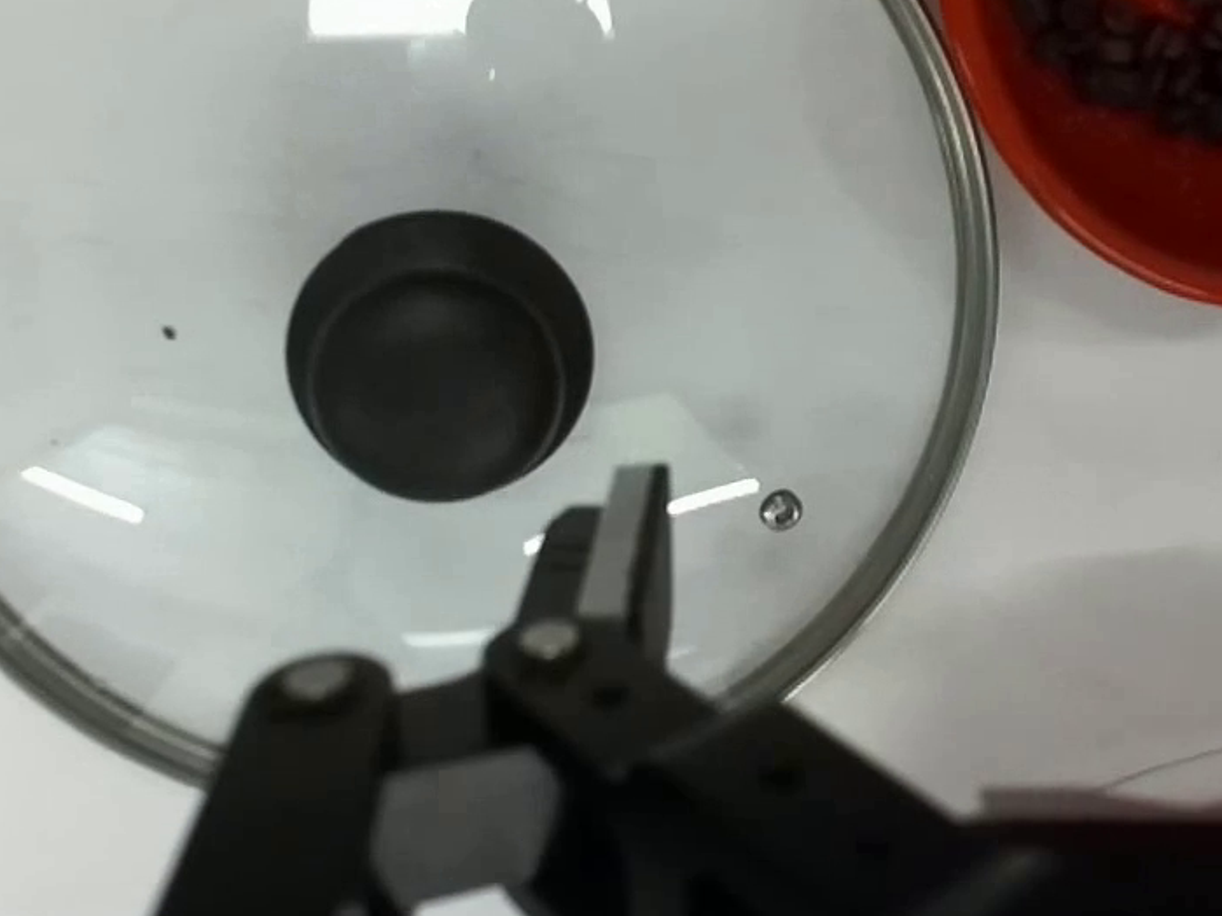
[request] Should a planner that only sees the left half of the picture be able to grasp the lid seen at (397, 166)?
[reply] yes
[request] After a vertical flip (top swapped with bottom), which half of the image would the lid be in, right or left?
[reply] left
